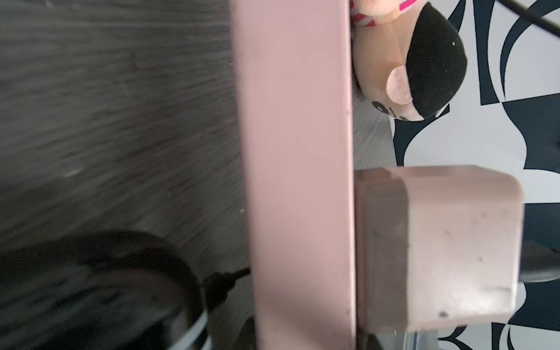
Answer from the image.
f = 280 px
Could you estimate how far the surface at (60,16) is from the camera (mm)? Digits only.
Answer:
73
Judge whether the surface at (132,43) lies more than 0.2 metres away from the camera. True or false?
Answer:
false
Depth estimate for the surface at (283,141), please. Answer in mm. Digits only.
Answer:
54
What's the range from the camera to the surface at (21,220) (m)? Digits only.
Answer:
0.066
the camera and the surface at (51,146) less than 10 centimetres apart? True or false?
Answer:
true
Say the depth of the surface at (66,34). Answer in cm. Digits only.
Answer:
7.4
